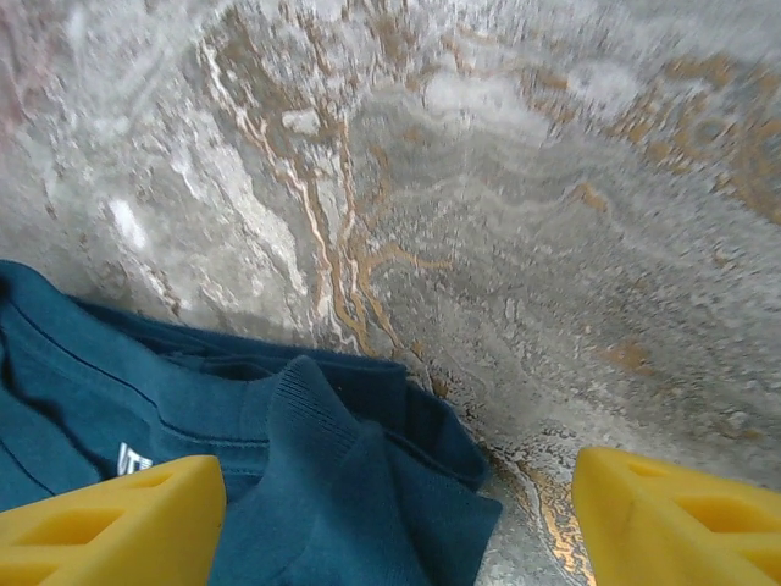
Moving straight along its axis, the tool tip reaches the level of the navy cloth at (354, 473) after 0.009 m.
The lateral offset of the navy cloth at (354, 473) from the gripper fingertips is 0.009 m left.
